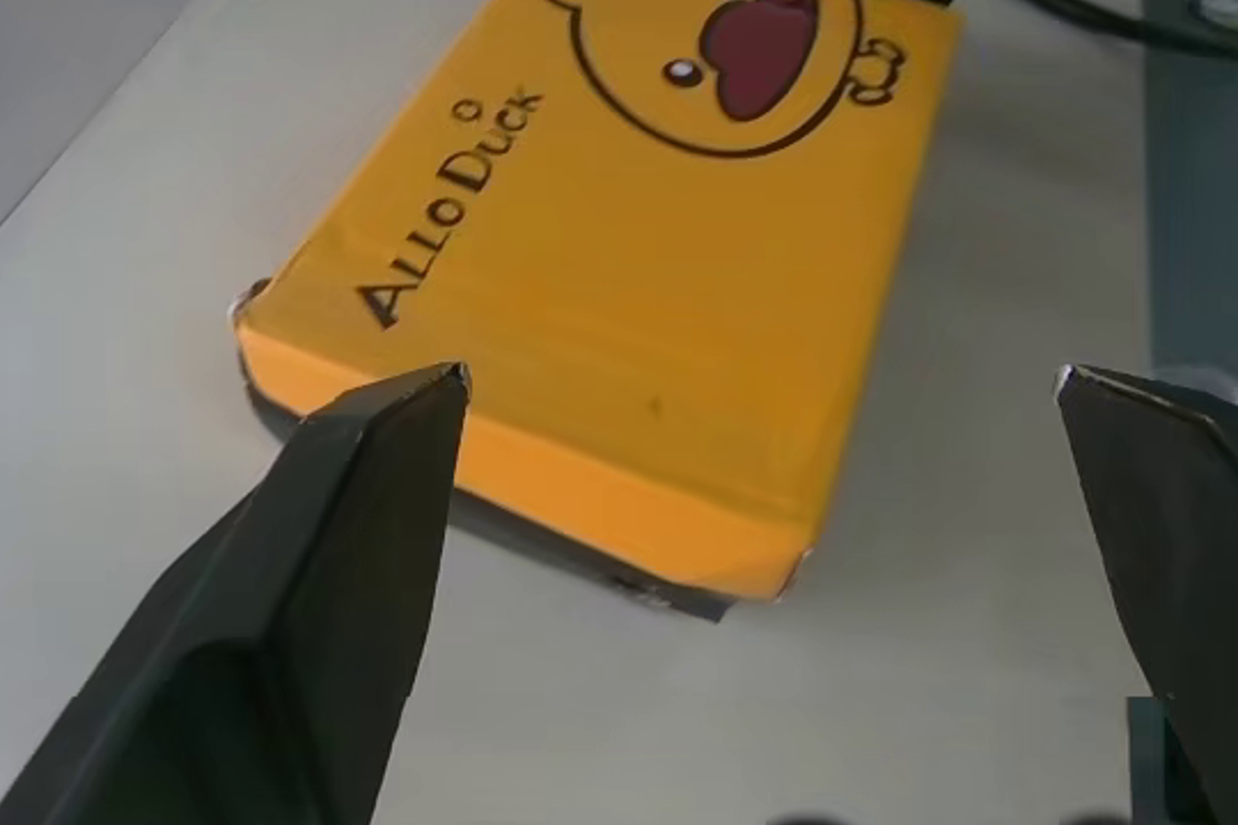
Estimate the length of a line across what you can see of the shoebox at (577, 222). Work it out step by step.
True size ≈ 12.6 cm
Edge pixels: (368, 156), (880, 319)
Size in the image = √((880 − 368)² + (319 − 156)²) = 537 px
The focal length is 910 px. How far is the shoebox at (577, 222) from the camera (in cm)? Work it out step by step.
Distance from the camera = focal length × true size / size in the image = 910 × 12.6 / 537 = 21.4 cm
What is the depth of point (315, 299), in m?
0.192
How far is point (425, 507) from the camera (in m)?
0.089
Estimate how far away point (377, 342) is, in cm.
18.9
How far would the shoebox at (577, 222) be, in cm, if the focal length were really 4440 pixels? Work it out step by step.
Distance from the camera = focal length × true size / size in the image = 4440 × 12.6 / 537 = 104.2 cm
